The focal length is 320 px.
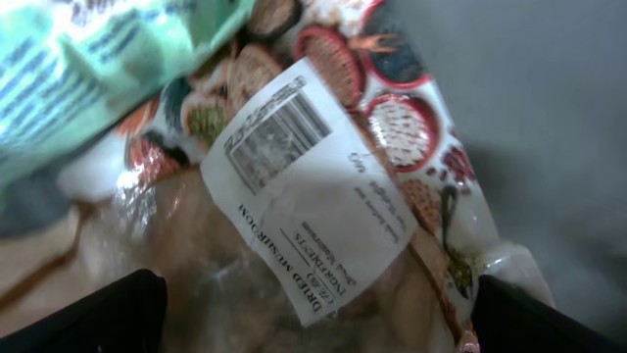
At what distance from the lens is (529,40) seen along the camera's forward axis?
3.74 inches

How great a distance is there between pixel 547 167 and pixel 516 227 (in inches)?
0.88

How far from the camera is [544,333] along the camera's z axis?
0.067 metres

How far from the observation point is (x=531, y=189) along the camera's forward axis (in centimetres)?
10.5

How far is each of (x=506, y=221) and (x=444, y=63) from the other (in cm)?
5.7

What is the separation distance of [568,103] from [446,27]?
46mm

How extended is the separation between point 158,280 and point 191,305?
0.013 m

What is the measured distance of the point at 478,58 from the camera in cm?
9.7

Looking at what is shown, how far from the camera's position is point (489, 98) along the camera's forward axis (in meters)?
0.099

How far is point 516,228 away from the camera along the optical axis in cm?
10.8

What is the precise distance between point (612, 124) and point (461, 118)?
0.047 m

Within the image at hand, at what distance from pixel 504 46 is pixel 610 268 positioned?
8.5 centimetres

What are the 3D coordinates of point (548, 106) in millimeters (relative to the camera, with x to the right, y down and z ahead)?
(73, -22, 99)

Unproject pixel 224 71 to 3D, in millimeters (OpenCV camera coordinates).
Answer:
(-28, -33, 97)

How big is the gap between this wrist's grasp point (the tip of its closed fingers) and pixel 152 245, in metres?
0.053

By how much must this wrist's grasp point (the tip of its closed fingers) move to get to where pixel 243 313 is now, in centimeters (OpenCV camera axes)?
(-2.1, 0.7, 0.0)

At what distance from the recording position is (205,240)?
9.9cm

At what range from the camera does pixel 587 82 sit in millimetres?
97

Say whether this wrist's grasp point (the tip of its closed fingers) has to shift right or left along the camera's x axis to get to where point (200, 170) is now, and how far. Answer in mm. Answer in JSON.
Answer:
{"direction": "left", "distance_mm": 35}

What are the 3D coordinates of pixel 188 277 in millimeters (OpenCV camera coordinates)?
(-40, 31, 99)

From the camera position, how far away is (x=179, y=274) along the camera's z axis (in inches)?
3.91
